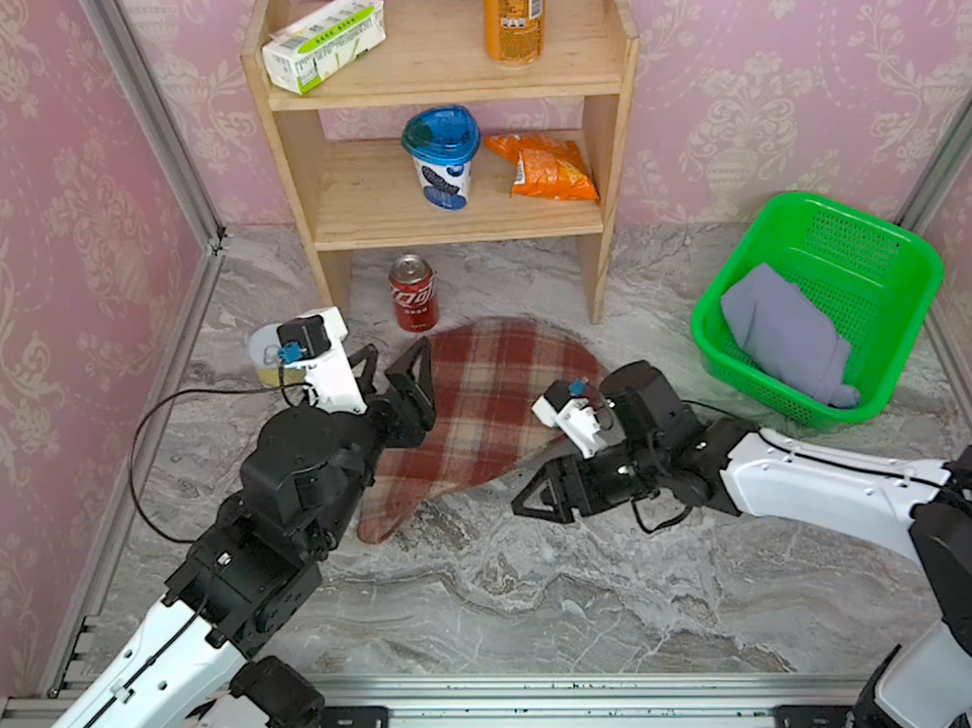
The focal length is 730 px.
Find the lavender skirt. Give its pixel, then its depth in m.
(785, 333), 0.996 m
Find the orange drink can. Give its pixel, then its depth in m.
(516, 2), 0.724 m
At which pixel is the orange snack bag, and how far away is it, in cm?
(545, 168), 91.8 cm
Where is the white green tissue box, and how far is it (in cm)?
(323, 42), 74.7 cm
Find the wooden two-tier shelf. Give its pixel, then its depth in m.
(348, 197), 0.973 m
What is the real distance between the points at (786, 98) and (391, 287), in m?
0.64
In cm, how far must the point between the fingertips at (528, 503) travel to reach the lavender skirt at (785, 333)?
43.6
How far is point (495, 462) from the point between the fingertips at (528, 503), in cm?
10.7
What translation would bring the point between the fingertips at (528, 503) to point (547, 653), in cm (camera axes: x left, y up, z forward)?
-2.2, -16.6, -1.0
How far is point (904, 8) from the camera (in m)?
0.96
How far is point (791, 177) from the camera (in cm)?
118.1
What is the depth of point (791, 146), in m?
1.14
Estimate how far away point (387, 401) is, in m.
0.60
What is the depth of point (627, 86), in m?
0.78
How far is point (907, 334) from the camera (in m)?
0.98
